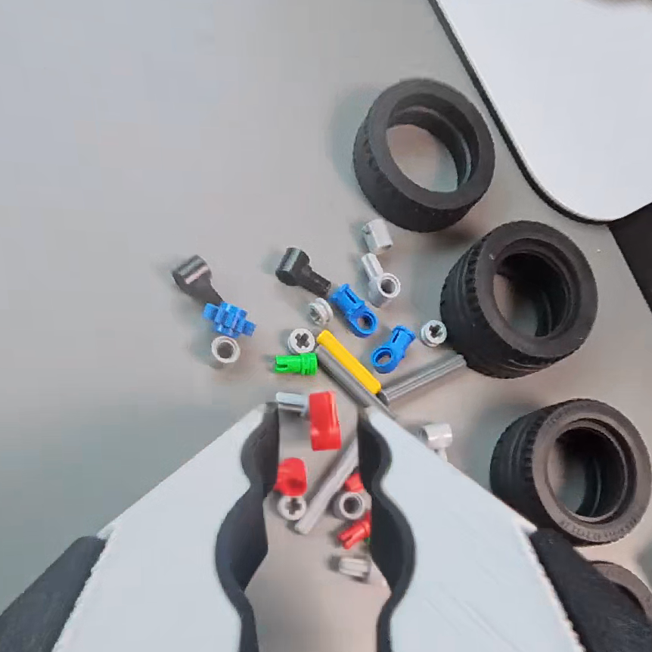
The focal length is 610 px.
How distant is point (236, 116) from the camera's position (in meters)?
0.201

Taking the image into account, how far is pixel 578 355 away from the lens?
21.0 cm

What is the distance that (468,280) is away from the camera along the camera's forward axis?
0.183 metres

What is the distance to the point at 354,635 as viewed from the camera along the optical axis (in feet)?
0.510

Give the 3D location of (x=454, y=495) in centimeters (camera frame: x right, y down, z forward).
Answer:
(2.2, 2.9, 10.0)

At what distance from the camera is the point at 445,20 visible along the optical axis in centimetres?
23.8

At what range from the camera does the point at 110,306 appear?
17.0cm

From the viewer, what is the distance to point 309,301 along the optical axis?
0.188 metres

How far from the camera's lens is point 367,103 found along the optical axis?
0.217 m

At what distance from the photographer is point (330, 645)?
153 mm
